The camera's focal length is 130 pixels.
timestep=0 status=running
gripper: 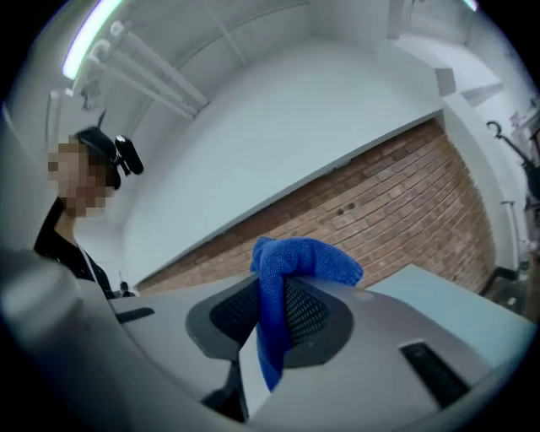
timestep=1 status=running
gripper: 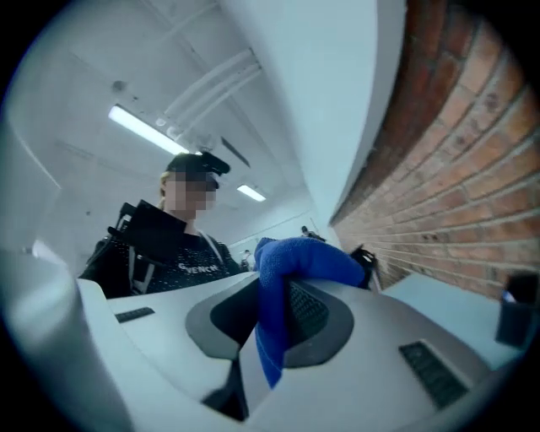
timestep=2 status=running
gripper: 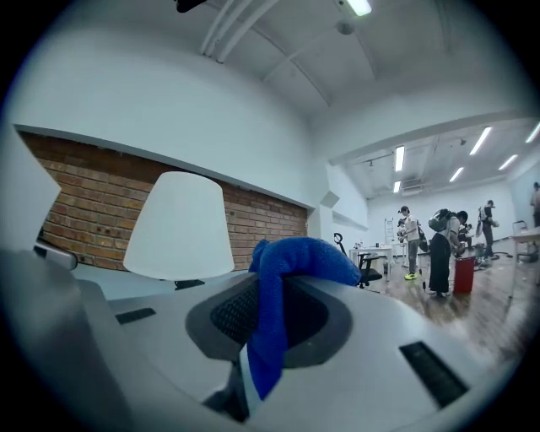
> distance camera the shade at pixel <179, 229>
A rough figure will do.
7 in
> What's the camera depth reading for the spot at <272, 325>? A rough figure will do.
3 in
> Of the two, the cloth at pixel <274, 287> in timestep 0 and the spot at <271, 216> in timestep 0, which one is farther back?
The spot at <271, 216> in timestep 0
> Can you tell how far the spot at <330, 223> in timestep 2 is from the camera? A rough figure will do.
70 in
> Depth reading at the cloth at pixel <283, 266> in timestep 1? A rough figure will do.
4 in
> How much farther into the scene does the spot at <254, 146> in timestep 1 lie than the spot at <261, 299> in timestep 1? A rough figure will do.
88 in
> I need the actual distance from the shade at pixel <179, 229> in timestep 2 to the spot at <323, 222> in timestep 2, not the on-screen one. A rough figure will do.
67 in
